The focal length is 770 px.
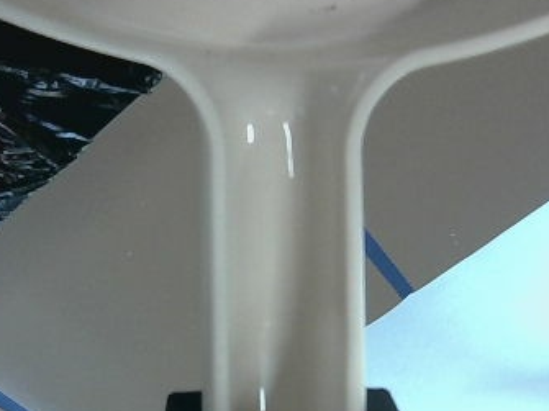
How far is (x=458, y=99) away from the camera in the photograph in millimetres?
439

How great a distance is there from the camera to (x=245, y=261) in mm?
143

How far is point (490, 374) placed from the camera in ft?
5.658

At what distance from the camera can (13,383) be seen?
1.497 feet

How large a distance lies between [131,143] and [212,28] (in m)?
0.228

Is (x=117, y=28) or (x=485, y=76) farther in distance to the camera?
(x=485, y=76)

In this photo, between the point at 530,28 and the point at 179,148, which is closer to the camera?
the point at 530,28

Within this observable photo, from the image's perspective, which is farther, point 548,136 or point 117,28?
point 548,136

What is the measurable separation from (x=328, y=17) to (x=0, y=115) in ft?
0.479

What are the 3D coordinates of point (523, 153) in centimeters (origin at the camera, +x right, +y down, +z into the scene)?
(14.7, -3.1, 46.8)

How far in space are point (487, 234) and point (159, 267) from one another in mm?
207

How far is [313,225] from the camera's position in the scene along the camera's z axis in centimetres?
14.6

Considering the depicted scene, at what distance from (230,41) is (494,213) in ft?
1.110

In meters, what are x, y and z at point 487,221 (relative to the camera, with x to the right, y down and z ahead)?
(0.132, 0.011, 0.486)

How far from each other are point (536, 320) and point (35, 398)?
55.35 inches

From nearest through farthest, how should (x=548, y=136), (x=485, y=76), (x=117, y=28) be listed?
(x=117, y=28), (x=485, y=76), (x=548, y=136)

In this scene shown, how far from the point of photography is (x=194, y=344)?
1.561 feet

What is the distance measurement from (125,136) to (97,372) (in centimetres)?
15.9

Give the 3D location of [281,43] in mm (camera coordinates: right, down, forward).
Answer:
(1, -38, 181)

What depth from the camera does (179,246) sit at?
1.441ft

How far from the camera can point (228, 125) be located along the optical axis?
0.479 feet

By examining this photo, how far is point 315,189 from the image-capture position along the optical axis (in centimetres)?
14.7

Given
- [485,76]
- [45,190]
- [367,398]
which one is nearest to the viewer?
[367,398]
